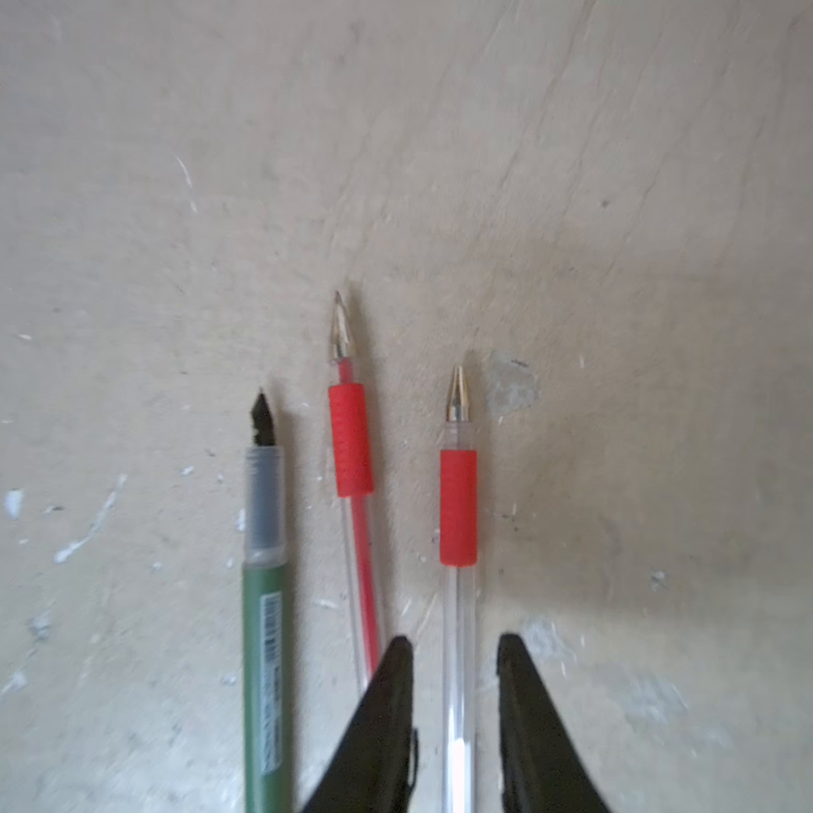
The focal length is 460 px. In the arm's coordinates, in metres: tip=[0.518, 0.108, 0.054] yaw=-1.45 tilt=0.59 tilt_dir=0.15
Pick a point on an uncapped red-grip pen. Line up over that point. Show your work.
Uncapped red-grip pen: at (458, 507)
Spot straight below the gripper: (454, 613)
Gap right in the image ≈ 0.000 m
Gap up in the image ≈ 0.028 m
Image right, in the arm's axes = (cos(yaw), sin(yaw)) = (cos(-1.45), sin(-1.45)) = (0.121, -0.993)
Image up, in the arm's axes = (-sin(yaw), cos(yaw)) = (0.993, 0.121)
Move = gap right · image right + gap up · image up = 0.000 · (0.121, -0.993) + 0.028 · (0.993, 0.121) = (0.028, 0.003) m
Goal = tip + move = (0.518, 0.108) + (0.028, 0.003) = (0.546, 0.111) m
Length of the move = √(0.028² + 0.003²) = 0.028 m
Lined up before moving (within 0.02 m)? 0.028 ≥ 0.02, so no
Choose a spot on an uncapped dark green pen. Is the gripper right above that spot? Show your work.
Uncapped dark green pen: at (262, 633)
Spot straight below the gripper: (454, 613)
Gap right in the image ≈ -0.051 m
Gap up in the image ≈ -0.003 m
Image right, in the arm's axes = (cos(yaw), sin(yaw)) = (cos(-1.45), sin(-1.45)) = (0.121, -0.993)
Image up, in the arm's axes = (-sin(yaw), cos(yaw)) = (0.993, 0.121)
Move = gap right · image right + gap up · image up = -0.051 · (0.121, -0.993) + (-0.003) · (0.993, 0.121) = (-0.009, 0.050) m
Goal = tip + move = (0.518, 0.108) + (-0.009, 0.050) = (0.509, 0.158) m
Length of the move = √((-0.009)² + 0.050²) = 0.051 m
Lined up (within 0.02 m)? 0.051 ≥ 0.02, so no
